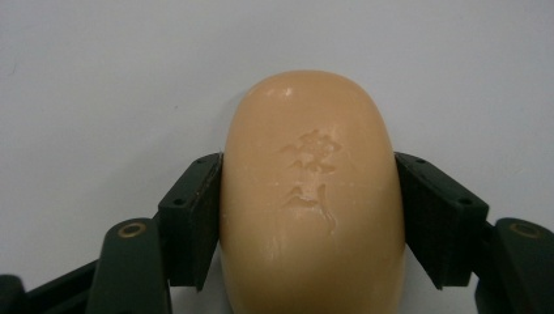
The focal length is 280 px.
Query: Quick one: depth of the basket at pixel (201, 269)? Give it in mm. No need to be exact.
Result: I'd need a view that shows the basket, and this one doesn't.
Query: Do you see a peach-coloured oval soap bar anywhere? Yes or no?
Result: Yes.
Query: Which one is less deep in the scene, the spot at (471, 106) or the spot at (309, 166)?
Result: The spot at (309, 166).
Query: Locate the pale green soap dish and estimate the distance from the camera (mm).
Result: I can't see the pale green soap dish here.
